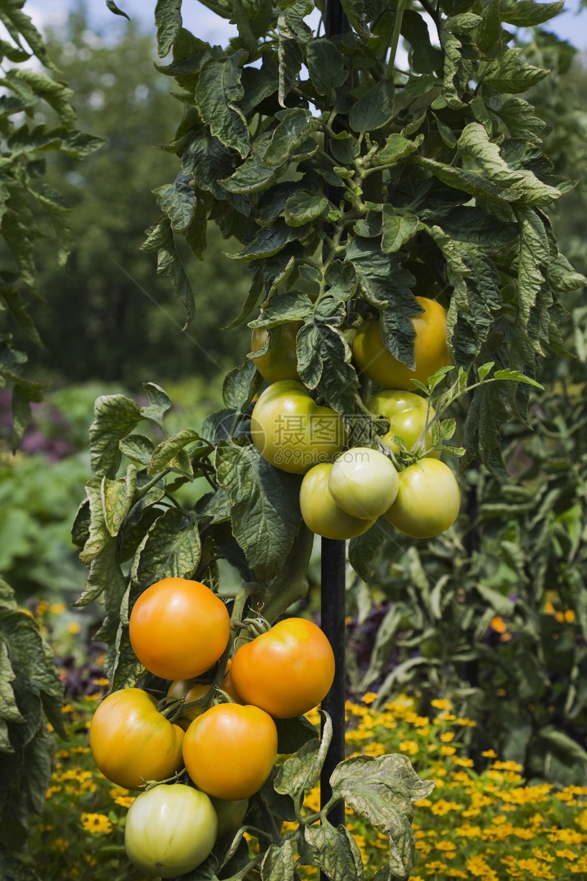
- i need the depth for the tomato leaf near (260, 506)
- 931mm.
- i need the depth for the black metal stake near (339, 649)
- 984mm.
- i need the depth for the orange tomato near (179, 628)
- 865mm.
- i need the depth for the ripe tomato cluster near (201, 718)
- 870mm.
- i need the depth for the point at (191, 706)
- 913mm.
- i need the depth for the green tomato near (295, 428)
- 901mm.
